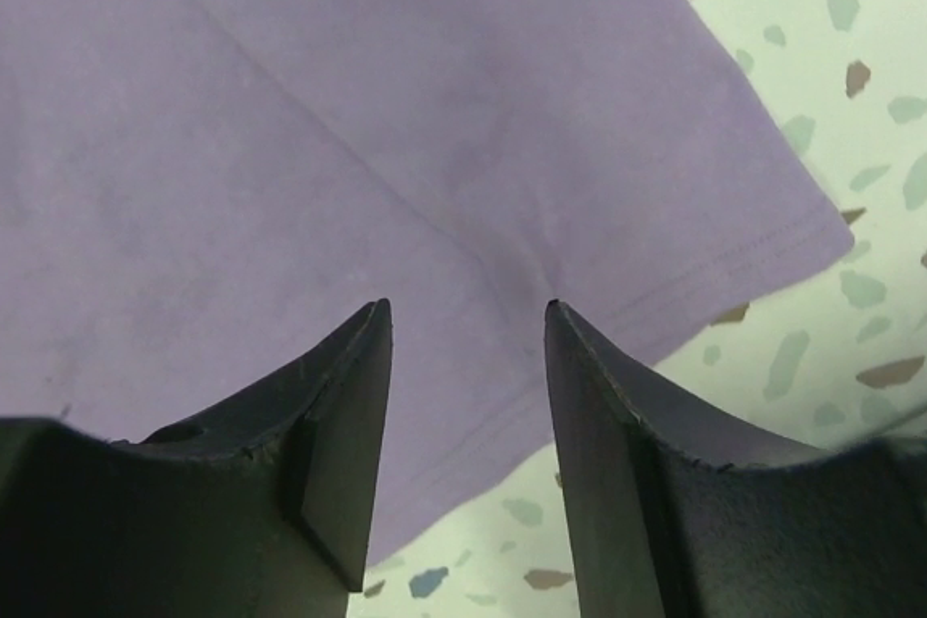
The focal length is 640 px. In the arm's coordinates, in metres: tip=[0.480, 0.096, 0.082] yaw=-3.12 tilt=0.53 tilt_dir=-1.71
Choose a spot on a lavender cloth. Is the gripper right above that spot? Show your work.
Lavender cloth: at (271, 86)
Where the gripper would land: (449, 225)
Gap right in the image ≈ -0.054 m
Gap up in the image ≈ 0.046 m
Image right, in the arm's axes = (cos(yaw), sin(yaw)) = (cos(-3.12), sin(-3.12)) = (-1.000, -0.022)
Image up, in the arm's axes = (-sin(yaw), cos(yaw)) = (0.022, -1.000)
Move = gap right × image right + gap up × image up = -0.054 × (-1.000, -0.022) + 0.046 × (0.022, -1.000) = (0.055, -0.045) m
Goal = tip + move = (0.480, 0.096) + (0.055, -0.045) = (0.535, 0.051) m
Distance to move = √(0.055² + (-0.045)²) = 0.071 m
Lined up (within 0.02 m)? 0.071 ≥ 0.02, so no
